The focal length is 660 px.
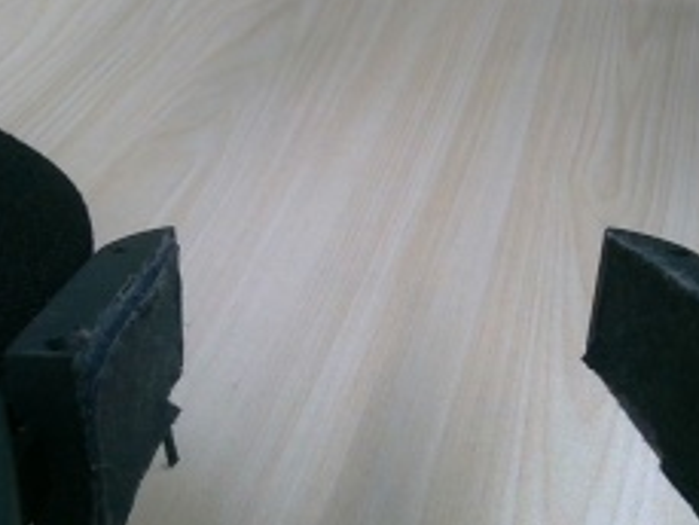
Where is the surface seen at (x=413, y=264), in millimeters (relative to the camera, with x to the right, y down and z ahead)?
(23, 0, 238)

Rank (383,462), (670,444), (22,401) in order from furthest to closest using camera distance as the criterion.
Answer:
1. (383,462)
2. (670,444)
3. (22,401)

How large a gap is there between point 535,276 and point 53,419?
0.193 meters

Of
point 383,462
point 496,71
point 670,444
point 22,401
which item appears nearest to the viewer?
point 22,401

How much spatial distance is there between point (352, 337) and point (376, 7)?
0.650ft

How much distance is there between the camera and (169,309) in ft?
0.321

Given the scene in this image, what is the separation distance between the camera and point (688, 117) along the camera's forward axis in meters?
0.288

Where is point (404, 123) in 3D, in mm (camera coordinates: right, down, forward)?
(23, -60, 284)

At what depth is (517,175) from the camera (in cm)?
26.6

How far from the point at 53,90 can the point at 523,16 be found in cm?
23.3

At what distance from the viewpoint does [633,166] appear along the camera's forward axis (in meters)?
0.270

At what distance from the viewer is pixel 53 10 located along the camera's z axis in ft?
1.110

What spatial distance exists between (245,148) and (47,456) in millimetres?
216

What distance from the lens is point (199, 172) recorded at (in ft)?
0.868

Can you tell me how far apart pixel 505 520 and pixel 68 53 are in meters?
0.281

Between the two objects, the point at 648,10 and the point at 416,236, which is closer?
the point at 416,236

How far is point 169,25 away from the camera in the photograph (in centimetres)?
32.9

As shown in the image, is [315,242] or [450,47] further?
[450,47]

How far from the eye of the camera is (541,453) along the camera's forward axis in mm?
196

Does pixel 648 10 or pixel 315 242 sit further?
pixel 648 10

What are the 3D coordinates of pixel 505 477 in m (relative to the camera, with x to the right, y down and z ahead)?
(0.044, 0.061, 0.192)

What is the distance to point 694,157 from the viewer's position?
0.896ft
